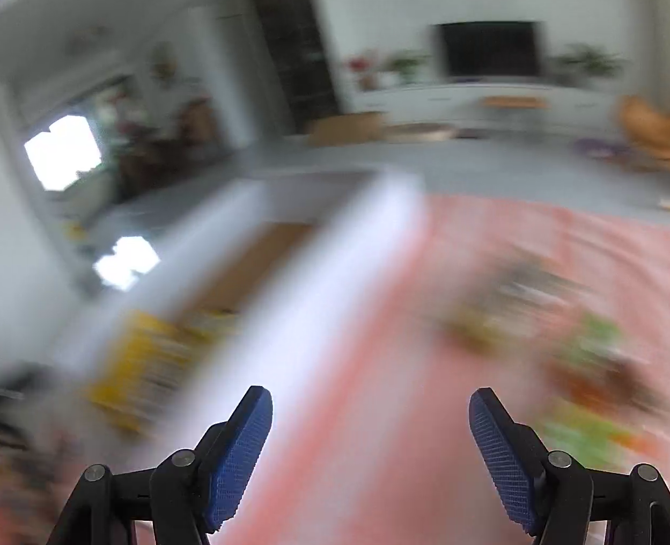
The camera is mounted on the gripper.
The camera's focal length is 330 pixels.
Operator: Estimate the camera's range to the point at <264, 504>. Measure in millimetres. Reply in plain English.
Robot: The point at <264, 504> sits 222 mm from the camera.
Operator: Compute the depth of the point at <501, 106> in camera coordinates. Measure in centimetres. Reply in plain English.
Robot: Looking through the camera, the point at <501, 106> is about 199 cm away.
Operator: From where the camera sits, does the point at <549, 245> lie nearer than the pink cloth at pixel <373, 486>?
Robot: no
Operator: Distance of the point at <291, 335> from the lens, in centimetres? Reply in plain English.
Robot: Along the camera's viewing axis, the point at <291, 335> is 31 cm out.
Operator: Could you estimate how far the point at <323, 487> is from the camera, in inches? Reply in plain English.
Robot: From where the picture was taken, the point at <323, 487> is about 9 in away.
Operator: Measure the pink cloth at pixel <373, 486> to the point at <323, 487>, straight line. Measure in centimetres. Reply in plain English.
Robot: The distance of the pink cloth at pixel <373, 486> from the point at <323, 487> is about 4 cm.
